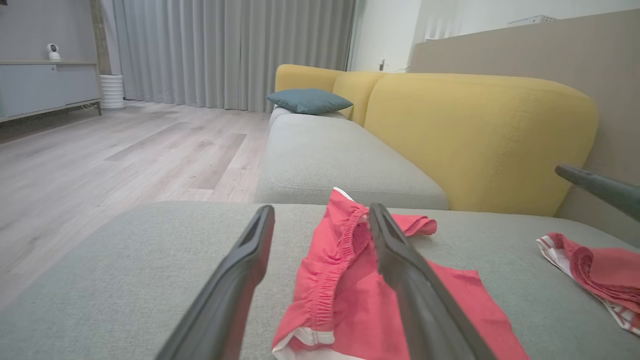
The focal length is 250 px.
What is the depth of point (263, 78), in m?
3.424
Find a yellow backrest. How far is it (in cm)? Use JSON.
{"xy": [475, 135], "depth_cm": 68.7}
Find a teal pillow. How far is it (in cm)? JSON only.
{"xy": [309, 100], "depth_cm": 165.5}
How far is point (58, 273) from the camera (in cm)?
27.4
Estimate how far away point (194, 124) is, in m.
2.451
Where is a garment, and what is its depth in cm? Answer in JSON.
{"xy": [350, 295], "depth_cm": 25.2}
